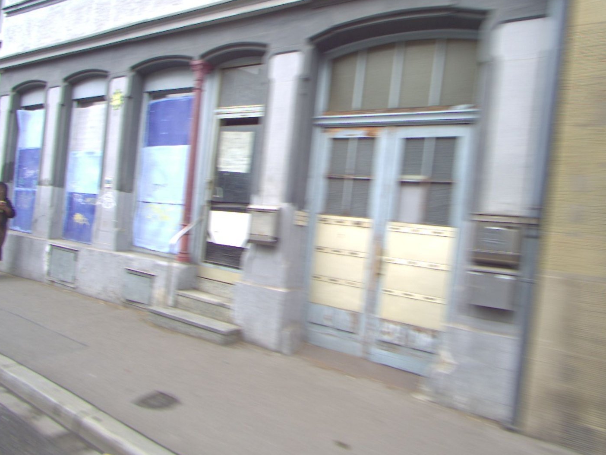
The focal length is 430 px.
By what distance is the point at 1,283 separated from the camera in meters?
7.42

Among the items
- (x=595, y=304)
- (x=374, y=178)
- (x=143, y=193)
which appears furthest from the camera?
(x=143, y=193)

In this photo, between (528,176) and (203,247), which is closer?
(528,176)

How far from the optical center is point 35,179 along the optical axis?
843 cm

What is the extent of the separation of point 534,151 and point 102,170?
6.01 meters

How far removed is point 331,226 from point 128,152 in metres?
3.62

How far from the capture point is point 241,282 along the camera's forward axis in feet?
16.2

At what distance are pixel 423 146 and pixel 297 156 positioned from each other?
1366 millimetres

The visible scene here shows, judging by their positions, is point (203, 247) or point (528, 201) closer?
point (528, 201)

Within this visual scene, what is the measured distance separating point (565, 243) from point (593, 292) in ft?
1.26

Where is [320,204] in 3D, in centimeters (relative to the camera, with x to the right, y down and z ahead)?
(20, -25, 485)

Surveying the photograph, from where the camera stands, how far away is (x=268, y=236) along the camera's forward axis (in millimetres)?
4686

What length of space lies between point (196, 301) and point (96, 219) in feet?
8.36

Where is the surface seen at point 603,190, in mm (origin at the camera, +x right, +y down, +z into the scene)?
(2127, -254, 2886)

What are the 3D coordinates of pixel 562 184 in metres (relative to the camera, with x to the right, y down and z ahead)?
(1.93, -0.31, 3.07)

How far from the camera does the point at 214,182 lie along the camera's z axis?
5.82m

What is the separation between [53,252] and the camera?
7343mm

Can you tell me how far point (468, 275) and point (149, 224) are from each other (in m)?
4.72

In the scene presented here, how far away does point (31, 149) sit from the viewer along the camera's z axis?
864cm

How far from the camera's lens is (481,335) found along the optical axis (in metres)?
3.37

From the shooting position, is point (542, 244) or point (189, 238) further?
point (189, 238)

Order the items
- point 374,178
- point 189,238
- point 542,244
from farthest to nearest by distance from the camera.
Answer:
point 189,238 → point 374,178 → point 542,244

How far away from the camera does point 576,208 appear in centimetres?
298
